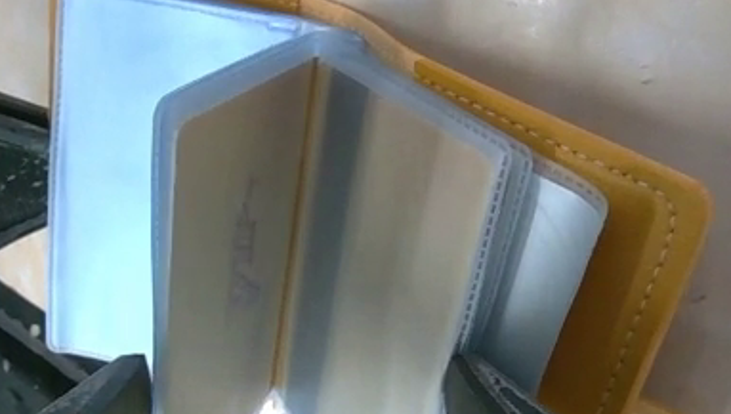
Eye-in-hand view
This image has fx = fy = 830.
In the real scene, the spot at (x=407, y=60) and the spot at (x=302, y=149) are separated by 2.6 centimeters, point to point.
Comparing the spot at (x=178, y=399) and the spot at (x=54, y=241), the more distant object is the spot at (x=54, y=241).
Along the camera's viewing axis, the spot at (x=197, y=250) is 14.0 centimeters out.
